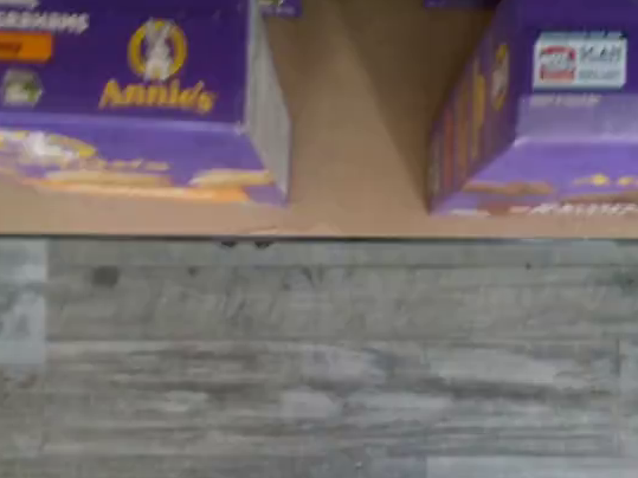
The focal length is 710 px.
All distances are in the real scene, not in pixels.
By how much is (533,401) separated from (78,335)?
299 mm

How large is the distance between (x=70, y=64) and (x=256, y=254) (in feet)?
0.899

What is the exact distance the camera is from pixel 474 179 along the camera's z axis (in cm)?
26.5

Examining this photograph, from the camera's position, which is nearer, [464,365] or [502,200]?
[502,200]

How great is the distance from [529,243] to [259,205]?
18.6 cm

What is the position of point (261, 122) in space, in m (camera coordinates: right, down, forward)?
(-0.020, -0.040, 0.246)

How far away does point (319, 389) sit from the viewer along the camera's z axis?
462 mm

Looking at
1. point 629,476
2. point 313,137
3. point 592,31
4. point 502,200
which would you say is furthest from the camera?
point 629,476

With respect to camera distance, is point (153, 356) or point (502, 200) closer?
point (502, 200)

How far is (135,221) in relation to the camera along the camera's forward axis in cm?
40.5

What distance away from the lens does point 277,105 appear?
308 mm

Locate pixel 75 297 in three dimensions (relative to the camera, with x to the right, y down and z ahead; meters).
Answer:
(-0.159, 0.038, 0.471)

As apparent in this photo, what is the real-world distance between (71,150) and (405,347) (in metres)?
0.282

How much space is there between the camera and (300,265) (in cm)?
46.9

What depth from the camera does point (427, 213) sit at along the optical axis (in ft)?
1.294

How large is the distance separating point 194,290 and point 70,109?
10.82 inches

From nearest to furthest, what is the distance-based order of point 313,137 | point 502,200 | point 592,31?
point 592,31
point 502,200
point 313,137

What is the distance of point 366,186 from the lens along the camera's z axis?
15.82 inches

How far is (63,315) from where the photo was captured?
0.470 metres

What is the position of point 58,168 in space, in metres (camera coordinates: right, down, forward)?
(-0.099, -0.027, 0.277)

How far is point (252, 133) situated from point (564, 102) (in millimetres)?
92

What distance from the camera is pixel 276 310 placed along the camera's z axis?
46.7 cm

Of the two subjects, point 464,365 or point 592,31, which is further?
point 464,365
